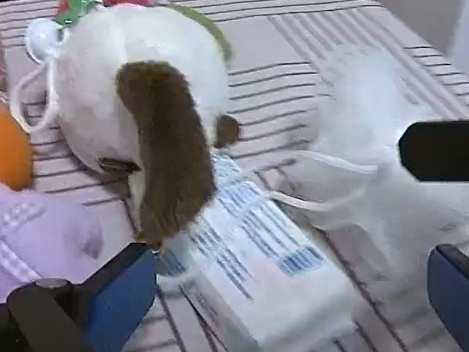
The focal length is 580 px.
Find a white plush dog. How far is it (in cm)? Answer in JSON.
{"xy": [140, 99], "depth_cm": 17.2}
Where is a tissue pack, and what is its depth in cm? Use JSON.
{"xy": [271, 284], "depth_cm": 17.9}
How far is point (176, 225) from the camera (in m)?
0.158
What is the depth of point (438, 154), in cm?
16.6
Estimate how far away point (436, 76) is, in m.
0.343
